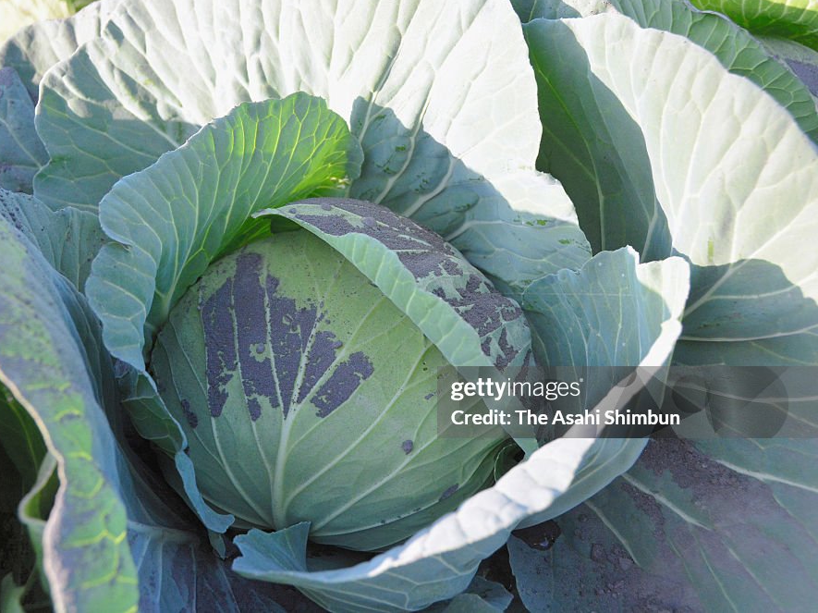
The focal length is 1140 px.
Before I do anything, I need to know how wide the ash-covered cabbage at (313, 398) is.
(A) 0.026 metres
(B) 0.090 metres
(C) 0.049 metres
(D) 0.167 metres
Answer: D
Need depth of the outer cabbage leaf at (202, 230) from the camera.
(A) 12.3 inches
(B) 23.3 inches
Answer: B
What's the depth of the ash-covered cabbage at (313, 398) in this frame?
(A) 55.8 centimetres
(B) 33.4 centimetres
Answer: A
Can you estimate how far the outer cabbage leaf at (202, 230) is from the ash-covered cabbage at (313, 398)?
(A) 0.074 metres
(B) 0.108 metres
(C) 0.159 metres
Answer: B
